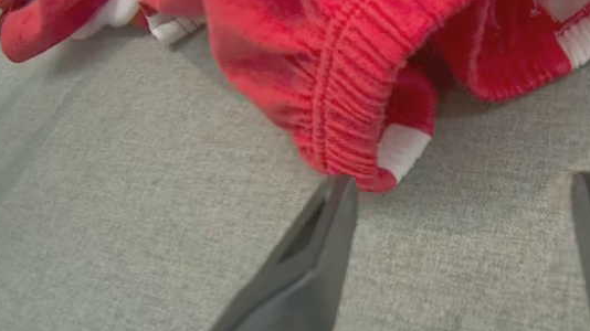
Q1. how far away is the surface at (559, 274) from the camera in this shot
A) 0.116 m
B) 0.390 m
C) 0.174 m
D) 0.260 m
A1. A

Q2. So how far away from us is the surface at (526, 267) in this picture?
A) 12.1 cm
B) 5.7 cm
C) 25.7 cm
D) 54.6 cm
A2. A

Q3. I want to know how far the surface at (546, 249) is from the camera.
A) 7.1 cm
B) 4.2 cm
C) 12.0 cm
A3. C

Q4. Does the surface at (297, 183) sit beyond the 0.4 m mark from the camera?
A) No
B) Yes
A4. A

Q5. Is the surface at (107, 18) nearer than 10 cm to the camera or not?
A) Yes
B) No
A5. B

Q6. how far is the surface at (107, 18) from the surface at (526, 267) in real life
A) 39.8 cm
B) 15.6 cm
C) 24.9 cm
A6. C

